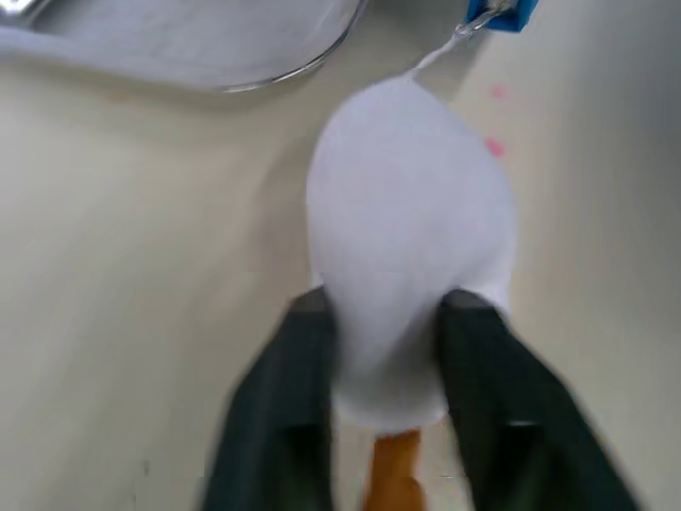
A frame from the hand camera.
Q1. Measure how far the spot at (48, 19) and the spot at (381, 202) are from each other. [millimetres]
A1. I'd say 232 millimetres.

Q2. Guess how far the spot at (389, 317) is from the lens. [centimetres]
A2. I'd say 8.0 centimetres.

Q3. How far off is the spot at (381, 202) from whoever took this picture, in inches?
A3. Maybe 3.3 inches.

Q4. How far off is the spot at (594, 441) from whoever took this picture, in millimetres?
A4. 62 millimetres from the camera.

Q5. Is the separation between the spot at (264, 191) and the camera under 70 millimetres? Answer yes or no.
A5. No

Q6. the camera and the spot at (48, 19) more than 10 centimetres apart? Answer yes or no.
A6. Yes

